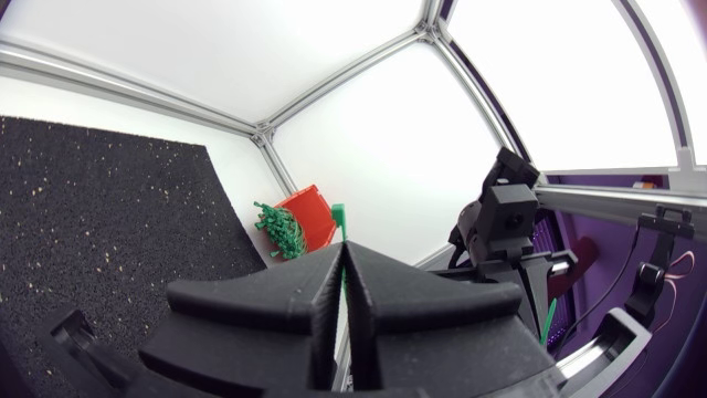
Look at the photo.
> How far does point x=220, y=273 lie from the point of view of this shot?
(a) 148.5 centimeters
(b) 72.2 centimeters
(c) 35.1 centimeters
c
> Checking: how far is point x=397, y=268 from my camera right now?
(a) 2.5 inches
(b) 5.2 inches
a
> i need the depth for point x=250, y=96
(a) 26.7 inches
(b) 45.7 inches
a
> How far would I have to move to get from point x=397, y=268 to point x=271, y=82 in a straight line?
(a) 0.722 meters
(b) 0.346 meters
a
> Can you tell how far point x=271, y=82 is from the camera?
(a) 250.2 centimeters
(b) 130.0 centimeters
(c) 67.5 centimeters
c
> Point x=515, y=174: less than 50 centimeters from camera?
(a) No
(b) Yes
b
